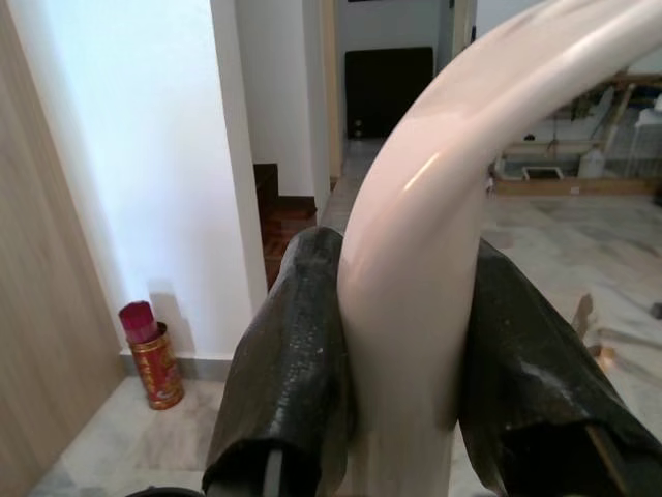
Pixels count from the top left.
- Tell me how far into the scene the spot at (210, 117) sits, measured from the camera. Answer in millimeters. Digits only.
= 909
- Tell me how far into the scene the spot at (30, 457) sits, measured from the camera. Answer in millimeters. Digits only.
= 921
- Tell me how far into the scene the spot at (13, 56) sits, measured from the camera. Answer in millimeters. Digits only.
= 885
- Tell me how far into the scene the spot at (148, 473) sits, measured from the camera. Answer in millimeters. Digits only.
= 949
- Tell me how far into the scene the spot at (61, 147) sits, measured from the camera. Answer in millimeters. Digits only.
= 982
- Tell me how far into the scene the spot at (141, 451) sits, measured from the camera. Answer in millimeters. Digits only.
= 1008
